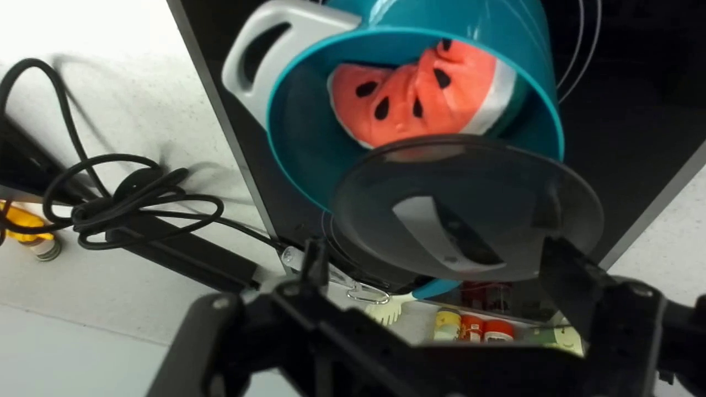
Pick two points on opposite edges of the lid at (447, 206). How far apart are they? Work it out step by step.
True span ≈ 10.1 cm
Edges: (330, 202), (603, 213)
Apparent span = sqrt((603 - 330)^2 + (213 - 202)^2) = 273 px
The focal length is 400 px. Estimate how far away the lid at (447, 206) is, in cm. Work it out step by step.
Distance = focal length * true span / apparent span = 400 * 10.1 / 273 = 14.8 cm
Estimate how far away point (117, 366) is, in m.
0.508
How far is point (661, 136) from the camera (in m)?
0.220
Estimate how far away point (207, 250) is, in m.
0.484
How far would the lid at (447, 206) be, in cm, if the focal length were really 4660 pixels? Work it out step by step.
Distance = focal length * true span / apparent span = 4660 * 10.1 / 273 = 172.4 cm
